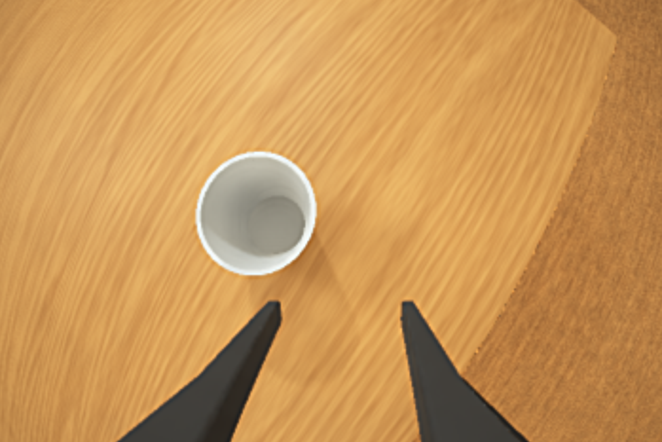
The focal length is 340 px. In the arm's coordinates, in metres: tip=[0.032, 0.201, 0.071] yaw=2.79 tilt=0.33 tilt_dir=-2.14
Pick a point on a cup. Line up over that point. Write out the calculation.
Cup: at (255, 213)
Where the gripper would land: (341, 282)
Gap right in the picture ≈ -0.075 m
Gap up in the picture ≈ 0.061 m
Picture right, in the arm's axes = (cos(yaw), sin(yaw)) = (cos(2.79), sin(2.79)) = (-0.939, 0.344)
Picture up, in the arm's axes = (-sin(yaw), cos(yaw)) = (-0.344, -0.939)
Move = gap right · picture right + gap up · picture up = -0.075 · (-0.939, 0.344) + 0.061 · (-0.344, -0.939) = (0.049, -0.083) m
Target = tip + move = (0.032, 0.201) + (0.049, -0.083) = (0.081, 0.118) m
Length of the move = √(0.049² + (-0.083)²) = 0.096 m
Already lined up (within 0.02 m)? 0.096 ≥ 0.02, so no
